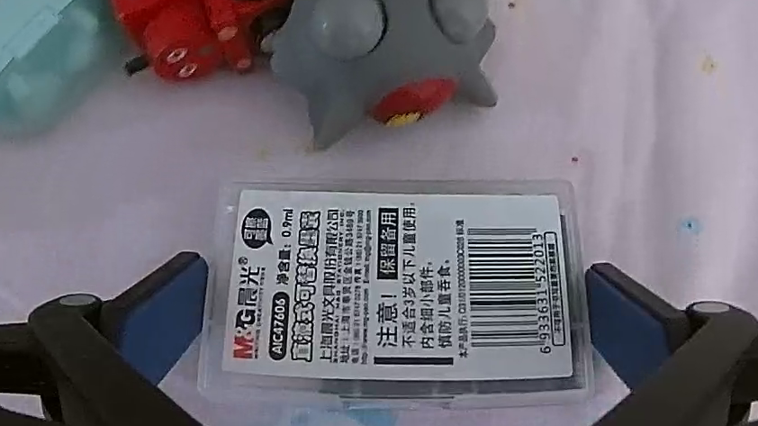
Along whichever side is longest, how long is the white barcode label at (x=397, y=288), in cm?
7.9 centimeters
